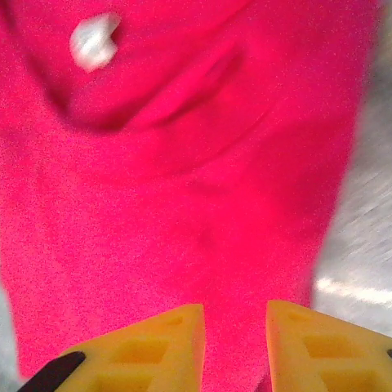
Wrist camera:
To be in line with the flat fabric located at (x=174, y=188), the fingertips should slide three centimetres left.
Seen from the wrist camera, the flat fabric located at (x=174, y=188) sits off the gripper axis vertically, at one centimetre up.
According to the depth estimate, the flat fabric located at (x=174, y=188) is fifteen centimetres from the camera.
